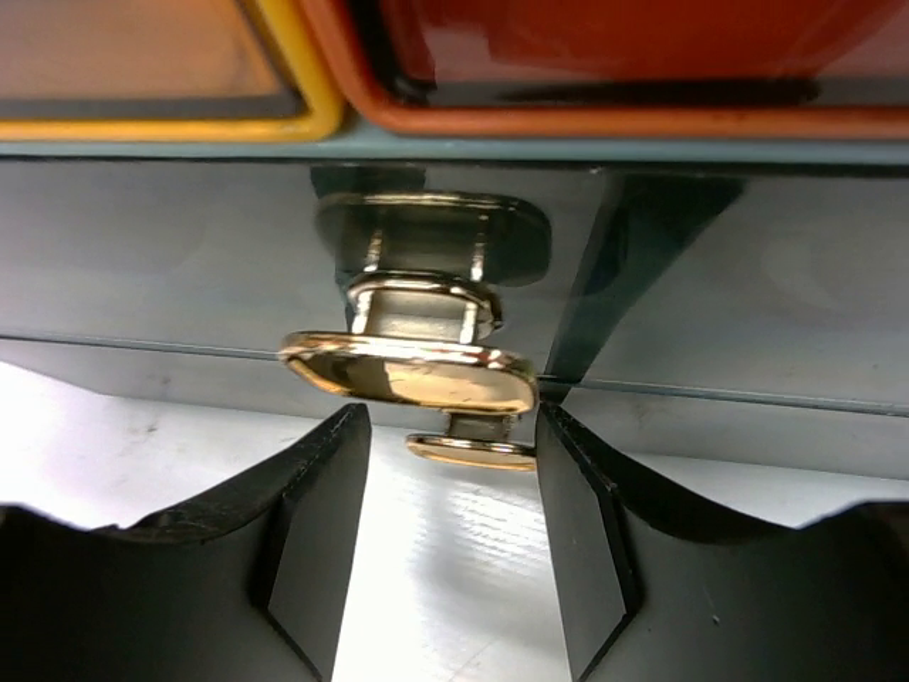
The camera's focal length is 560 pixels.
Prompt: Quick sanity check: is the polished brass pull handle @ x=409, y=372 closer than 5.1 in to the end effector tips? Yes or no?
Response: Yes.

